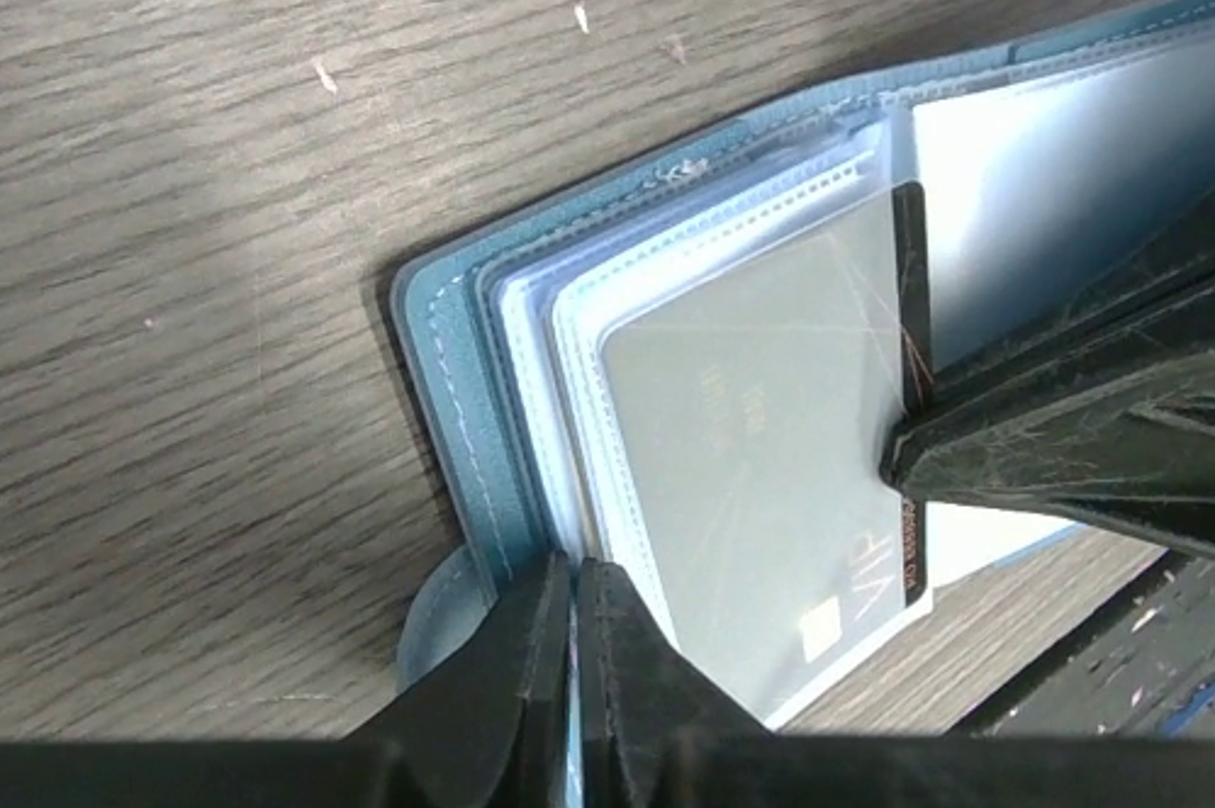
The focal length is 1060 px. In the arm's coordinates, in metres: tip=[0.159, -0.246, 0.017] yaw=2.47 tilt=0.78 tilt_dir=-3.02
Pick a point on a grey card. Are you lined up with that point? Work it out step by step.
Grey card: pixel (748, 427)
Where the gripper would land, going straight down: (536, 564)
Gap right in the picture ≈ 0.026 m
Gap up in the picture ≈ 0.021 m
Picture right, in the arm's axes = (cos(yaw), sin(yaw)) = (cos(2.47), sin(2.47)) = (-0.783, 0.622)
Picture up, in the arm's axes = (-sin(yaw), cos(yaw)) = (-0.622, -0.783)
Move = gap right × picture right + gap up × picture up = 0.026 × (-0.783, 0.622) + 0.021 × (-0.622, -0.783) = (-0.033, 0.000) m
Target = tip + move = (0.159, -0.246) + (-0.033, 0.000) = (0.126, -0.246) m
Length of the move = √((-0.033)² + 0.000²) = 0.033 m
Lined up (within 0.02 m)? 0.033 ≥ 0.02, so no
